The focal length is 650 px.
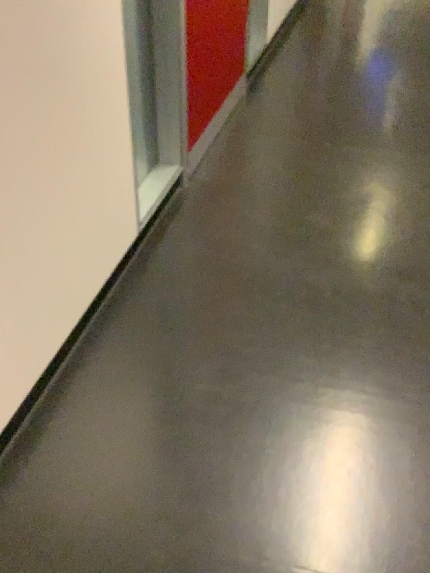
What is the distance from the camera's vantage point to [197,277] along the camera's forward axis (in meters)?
1.99

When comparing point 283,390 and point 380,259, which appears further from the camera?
point 380,259

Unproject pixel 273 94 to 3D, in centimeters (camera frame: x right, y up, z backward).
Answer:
(29, 95, -324)

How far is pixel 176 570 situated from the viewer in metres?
1.22

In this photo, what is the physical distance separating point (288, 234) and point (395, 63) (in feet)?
6.51

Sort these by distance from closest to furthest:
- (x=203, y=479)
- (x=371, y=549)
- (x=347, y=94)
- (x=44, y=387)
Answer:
(x=371, y=549)
(x=203, y=479)
(x=44, y=387)
(x=347, y=94)

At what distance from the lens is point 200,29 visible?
240cm

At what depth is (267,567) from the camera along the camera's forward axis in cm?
123

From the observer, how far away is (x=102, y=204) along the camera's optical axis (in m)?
1.74

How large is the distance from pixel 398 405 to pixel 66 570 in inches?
32.9

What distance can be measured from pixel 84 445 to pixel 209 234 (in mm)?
939

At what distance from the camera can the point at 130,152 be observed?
1.92 m

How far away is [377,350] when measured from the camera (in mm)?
1724

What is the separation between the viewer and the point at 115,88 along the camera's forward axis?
5.52ft

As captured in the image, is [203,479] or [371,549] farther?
[203,479]

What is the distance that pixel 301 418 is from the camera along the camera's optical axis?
154cm

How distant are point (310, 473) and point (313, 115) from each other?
2.03 metres

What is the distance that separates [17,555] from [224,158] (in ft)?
5.94

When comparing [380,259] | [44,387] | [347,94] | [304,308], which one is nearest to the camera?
[44,387]

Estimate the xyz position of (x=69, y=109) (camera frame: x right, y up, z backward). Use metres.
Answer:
(-0.32, 0.39, -1.45)

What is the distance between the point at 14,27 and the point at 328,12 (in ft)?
12.1

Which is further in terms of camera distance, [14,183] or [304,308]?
[304,308]

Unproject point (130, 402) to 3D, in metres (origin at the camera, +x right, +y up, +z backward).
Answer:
(-0.20, -0.28, -1.57)
